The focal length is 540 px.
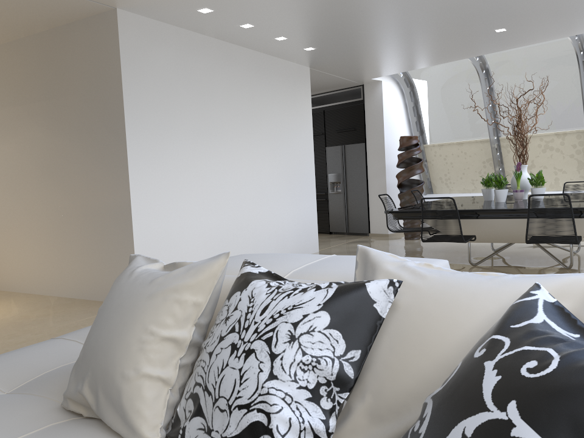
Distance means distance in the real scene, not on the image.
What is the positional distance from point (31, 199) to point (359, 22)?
4234 millimetres

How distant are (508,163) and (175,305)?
30.7 ft

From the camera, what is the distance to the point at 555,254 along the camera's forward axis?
7.13 m

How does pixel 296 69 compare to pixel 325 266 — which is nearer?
pixel 325 266

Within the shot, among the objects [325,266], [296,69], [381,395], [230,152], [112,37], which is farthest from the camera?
[296,69]

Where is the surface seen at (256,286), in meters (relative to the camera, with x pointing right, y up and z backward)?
(-0.10, -0.18, -1.45)

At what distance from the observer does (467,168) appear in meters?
10.3

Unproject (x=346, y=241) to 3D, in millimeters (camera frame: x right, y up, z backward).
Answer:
(993, -405, -9864)

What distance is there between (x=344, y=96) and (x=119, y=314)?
10.6m

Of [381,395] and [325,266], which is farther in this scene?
[325,266]

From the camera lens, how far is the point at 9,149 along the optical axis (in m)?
6.26

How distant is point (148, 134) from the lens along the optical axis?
5496 mm

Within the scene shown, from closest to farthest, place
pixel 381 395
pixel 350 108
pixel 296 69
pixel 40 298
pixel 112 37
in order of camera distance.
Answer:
pixel 381 395
pixel 112 37
pixel 40 298
pixel 296 69
pixel 350 108

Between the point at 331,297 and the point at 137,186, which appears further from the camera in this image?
the point at 137,186

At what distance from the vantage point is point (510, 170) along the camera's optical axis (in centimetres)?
979

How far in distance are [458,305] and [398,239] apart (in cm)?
864

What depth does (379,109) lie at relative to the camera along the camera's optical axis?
10042 mm

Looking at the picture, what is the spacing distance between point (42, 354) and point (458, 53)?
7.38 m

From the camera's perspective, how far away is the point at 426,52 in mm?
7837

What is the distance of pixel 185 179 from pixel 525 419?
5474 mm

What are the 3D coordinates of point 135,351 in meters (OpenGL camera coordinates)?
(-0.42, -0.36, -1.46)

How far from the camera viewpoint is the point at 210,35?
6303 millimetres

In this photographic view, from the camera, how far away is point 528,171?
31.4ft
